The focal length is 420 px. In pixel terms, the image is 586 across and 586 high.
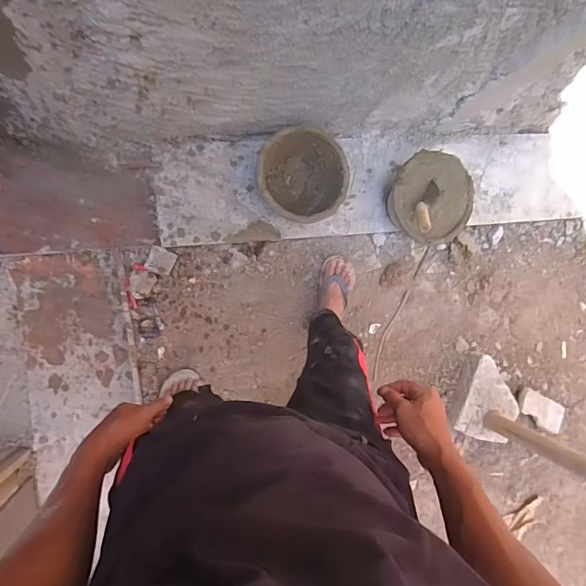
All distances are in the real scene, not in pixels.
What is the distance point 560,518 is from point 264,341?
1.228m

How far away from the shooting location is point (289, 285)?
1.343 meters

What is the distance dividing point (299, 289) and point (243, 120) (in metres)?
0.531

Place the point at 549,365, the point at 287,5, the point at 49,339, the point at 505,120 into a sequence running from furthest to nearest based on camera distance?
the point at 549,365
the point at 505,120
the point at 49,339
the point at 287,5

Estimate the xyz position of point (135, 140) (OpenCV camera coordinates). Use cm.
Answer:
(-45.7, -44.2, 121.6)

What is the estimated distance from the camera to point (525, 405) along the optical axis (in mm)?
1388

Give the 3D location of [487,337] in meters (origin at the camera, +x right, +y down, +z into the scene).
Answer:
(0.680, 0.156, 1.467)

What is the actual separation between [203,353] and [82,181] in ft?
1.973

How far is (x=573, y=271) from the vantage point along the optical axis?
1548 mm

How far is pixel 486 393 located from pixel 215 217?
1.021 m

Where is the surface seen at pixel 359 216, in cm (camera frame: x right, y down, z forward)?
(21.2, -24.3, 133.3)

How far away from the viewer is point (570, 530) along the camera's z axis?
4.891 feet

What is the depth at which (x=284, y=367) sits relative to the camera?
1.348m

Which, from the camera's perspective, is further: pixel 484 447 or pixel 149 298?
pixel 484 447

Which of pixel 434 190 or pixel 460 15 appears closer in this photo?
pixel 460 15

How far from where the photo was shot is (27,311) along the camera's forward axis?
1183mm

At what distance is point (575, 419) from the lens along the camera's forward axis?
150.2cm

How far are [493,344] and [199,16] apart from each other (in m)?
1.316

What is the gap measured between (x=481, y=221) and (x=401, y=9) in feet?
2.747

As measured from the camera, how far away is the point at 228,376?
1311 mm

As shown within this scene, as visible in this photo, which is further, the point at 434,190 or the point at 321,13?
the point at 434,190

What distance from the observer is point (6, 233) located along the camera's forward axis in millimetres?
1121

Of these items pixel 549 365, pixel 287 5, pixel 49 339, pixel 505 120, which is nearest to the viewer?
pixel 287 5
